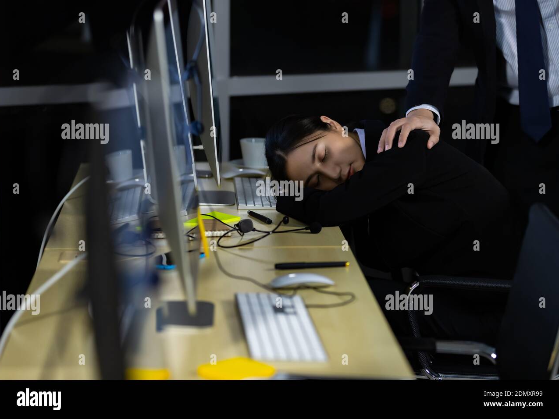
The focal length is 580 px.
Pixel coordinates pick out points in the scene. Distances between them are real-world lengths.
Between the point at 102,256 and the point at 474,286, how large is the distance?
3.40ft

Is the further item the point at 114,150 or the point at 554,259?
the point at 114,150

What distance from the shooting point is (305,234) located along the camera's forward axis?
1.63 metres

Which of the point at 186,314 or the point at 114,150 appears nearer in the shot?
the point at 186,314

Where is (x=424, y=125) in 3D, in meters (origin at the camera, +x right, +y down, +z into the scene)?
(0.43, -0.25, 1.74)

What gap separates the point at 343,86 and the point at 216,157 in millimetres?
1536

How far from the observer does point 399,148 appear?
1644 millimetres

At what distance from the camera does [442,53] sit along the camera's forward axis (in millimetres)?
2041

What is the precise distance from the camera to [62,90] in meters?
2.26

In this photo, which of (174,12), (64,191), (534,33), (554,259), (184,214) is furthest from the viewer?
(64,191)

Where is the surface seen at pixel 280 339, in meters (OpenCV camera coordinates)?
(0.00, 0.22, 0.98)

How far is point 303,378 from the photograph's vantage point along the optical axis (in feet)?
2.90

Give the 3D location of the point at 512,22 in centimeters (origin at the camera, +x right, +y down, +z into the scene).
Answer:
(80, -64, 199)

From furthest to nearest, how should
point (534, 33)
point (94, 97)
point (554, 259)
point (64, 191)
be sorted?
point (64, 191) → point (534, 33) → point (554, 259) → point (94, 97)

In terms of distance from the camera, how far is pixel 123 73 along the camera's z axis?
245cm

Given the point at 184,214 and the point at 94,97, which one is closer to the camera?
the point at 94,97

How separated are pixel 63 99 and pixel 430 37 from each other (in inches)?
56.5

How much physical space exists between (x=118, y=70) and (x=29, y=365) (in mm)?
1797

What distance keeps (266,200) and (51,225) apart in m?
0.69

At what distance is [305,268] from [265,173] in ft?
3.46

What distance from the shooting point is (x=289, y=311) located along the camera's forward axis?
1086 millimetres

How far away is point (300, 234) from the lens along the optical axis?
1631mm

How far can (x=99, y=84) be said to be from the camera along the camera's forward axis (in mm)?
712
